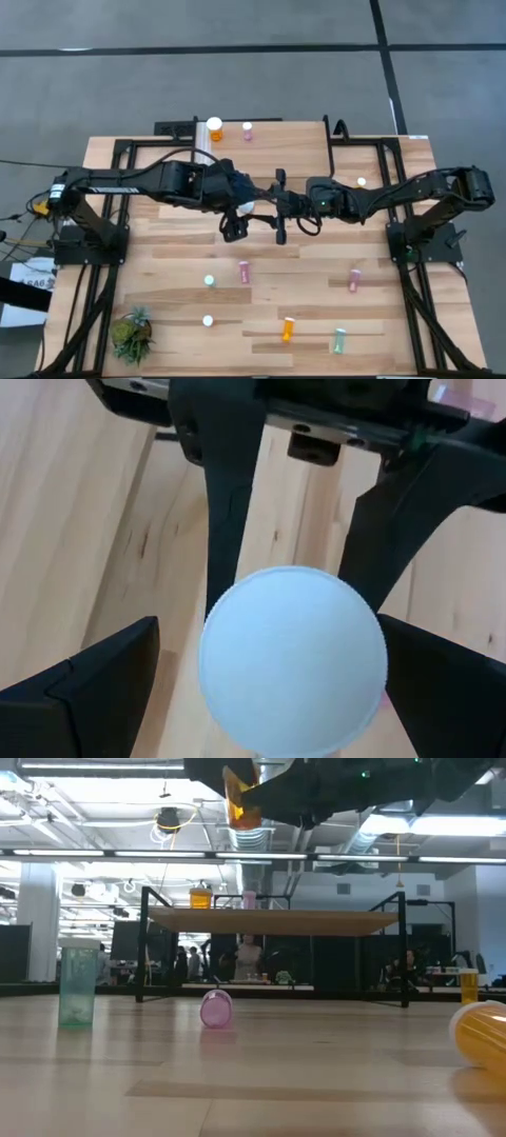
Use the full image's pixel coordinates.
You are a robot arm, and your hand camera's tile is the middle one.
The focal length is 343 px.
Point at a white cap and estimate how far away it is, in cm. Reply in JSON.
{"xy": [294, 659], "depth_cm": 7.9}
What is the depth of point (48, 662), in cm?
23.5
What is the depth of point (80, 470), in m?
0.272
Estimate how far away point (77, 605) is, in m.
0.243
